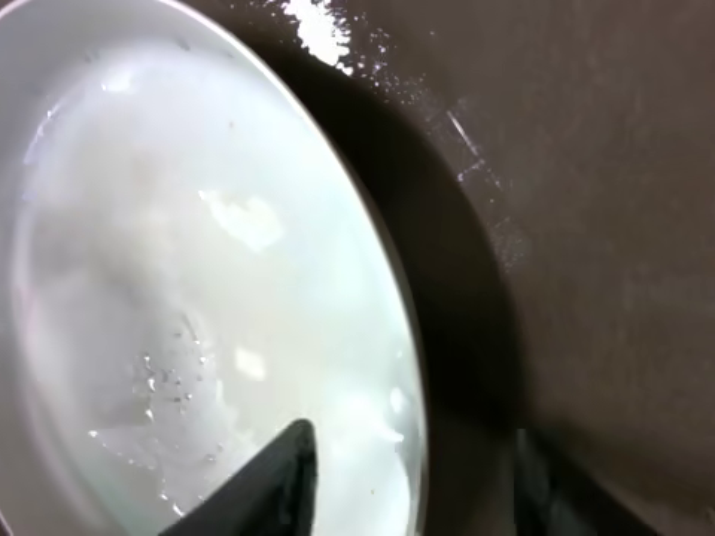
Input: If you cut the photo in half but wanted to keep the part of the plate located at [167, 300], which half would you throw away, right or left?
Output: right
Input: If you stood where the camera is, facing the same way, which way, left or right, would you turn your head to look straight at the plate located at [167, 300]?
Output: left
